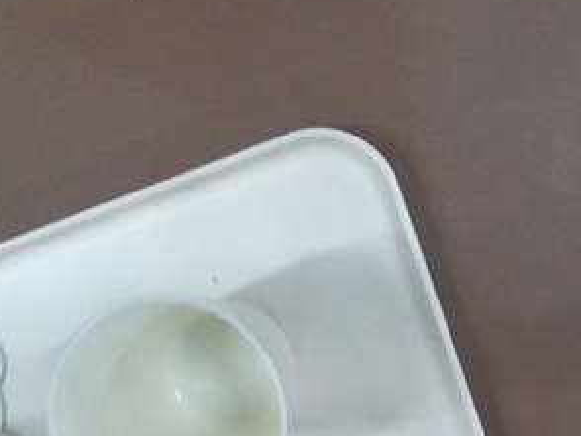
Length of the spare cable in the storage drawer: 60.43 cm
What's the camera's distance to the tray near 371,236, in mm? 306 millimetres
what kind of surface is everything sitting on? It's a plain brown surface, probably a tabletop.
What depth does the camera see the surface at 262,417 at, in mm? 313 millimetres
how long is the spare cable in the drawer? The spare cable is 60.43 cm long.
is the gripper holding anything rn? I can't see any gripper fingers clearly in view, and nothing appears to be held.
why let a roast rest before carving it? Resting lets the juices settle back into the meat, so less runs out when you cut it.
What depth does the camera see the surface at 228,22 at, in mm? 319 millimetres
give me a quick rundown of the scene A white tray with rounded corners and a raised rim lies at an angle on a brown surface. A white cup stands on it near the bottom of the view, and part of a pale object with a curved outline shows at the left edge. The image is a bit blurry.
